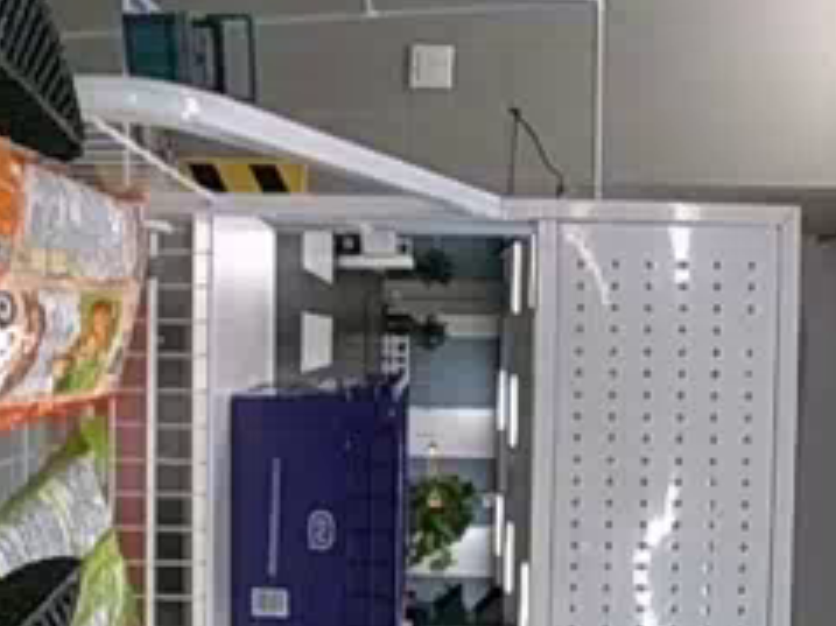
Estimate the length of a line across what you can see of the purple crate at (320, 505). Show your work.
True size ≈ 33.2 cm
Opposite edges: (232, 528), (404, 528)
Size in the image = 404 - 232 = 172 px
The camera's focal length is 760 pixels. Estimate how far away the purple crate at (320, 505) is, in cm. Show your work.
Depth = focal length * true size / size in the image = 760 * 33.2 / 172 = 146.7 cm
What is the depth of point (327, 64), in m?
2.238
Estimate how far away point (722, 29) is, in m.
2.161
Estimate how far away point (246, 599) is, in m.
1.458
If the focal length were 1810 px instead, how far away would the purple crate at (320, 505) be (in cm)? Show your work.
Depth = focal length * true size / size in the image = 1810 * 33.2 / 172 = 349.4 cm
